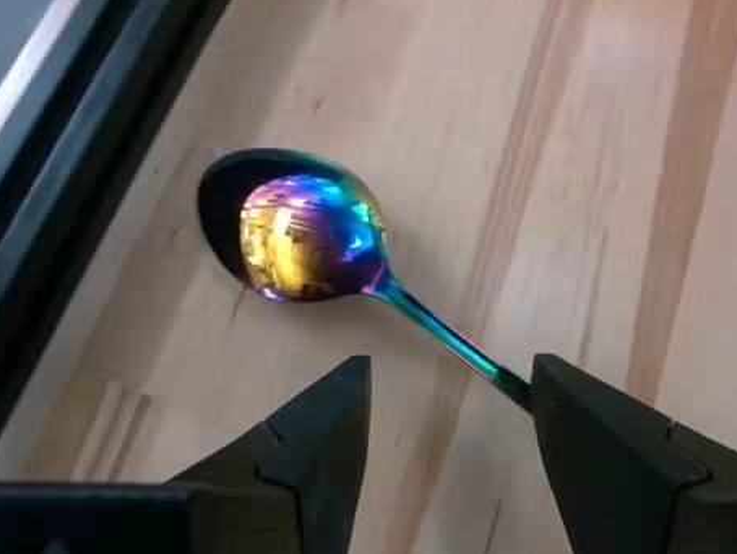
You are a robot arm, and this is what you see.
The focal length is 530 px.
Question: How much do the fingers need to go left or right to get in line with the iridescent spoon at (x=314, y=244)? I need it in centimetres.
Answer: 3cm to the left.

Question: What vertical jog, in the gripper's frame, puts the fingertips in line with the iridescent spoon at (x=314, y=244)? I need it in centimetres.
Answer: 3cm up.

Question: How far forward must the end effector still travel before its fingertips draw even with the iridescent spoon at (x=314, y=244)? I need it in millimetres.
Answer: ~6mm.

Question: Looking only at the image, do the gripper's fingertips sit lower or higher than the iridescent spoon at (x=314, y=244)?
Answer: Lower.

